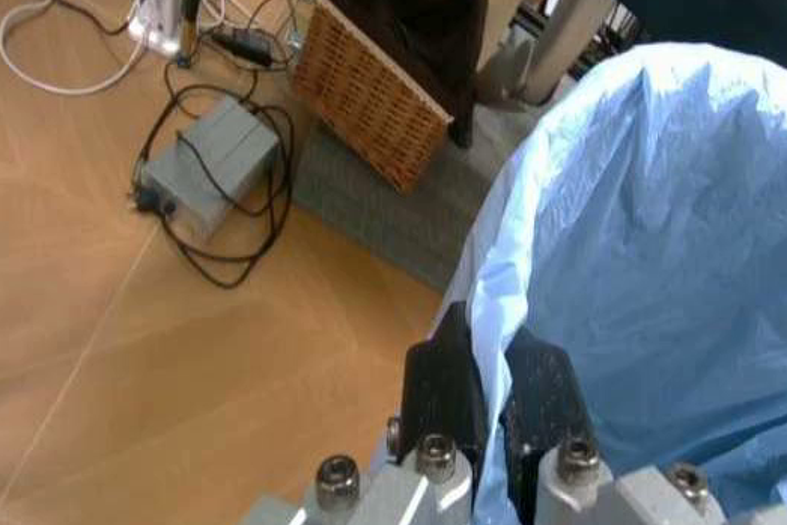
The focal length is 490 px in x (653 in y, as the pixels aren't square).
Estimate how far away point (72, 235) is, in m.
0.796
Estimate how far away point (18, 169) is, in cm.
79.8
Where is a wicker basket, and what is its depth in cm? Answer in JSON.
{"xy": [349, 81], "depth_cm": 93.5}
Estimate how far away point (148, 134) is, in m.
0.947
